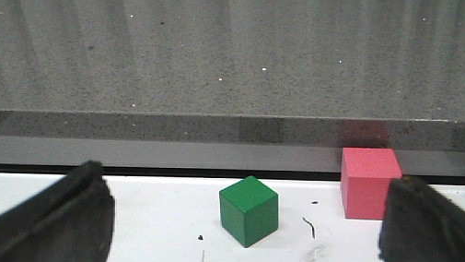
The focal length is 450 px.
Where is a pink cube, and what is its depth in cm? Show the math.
Pixel: (368, 168)
Endpoints: (369, 219), (371, 149)
Span in pixels = √((371 − 369)² + (219 − 149)²) = 70 px
Physical span ≈ 8.1 cm
Distance from the camera = focal length × physical span ÷ span in pixels = 450 × 8.1 ÷ 70 = 52.1 cm
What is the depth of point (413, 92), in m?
0.613
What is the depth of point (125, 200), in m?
0.568
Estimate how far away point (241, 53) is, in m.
0.766
